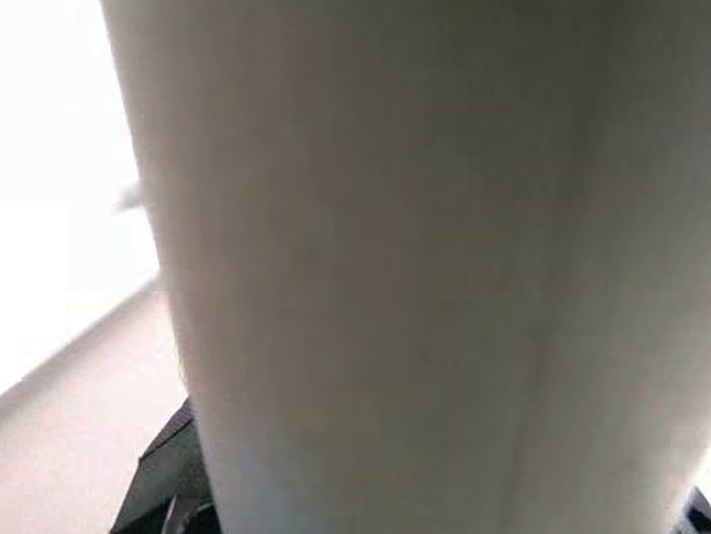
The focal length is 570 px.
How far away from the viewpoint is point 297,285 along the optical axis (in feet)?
0.152

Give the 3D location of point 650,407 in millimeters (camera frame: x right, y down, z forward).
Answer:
(28, 13, 54)

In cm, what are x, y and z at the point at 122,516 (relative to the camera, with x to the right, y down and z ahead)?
(-2.7, 2.9, 6.5)

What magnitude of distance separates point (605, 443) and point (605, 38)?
3.7 centimetres

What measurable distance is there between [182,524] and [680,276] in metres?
0.056

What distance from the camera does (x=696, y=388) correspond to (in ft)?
0.181

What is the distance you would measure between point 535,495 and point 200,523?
1.44 inches

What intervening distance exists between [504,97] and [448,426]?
0.029 metres

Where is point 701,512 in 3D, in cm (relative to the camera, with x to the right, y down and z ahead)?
(4.1, 2.9, 6.7)

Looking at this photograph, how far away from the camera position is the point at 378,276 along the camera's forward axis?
44 millimetres

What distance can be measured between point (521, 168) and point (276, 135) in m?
0.018

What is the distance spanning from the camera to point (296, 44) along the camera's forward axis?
0.125 ft

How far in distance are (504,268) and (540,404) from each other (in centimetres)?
1.5

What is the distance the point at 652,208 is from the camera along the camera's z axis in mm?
42

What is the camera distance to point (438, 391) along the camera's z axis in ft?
0.163

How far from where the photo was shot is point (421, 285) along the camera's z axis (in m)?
0.044

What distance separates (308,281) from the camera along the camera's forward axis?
0.046 metres

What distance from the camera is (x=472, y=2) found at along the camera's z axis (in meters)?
0.035
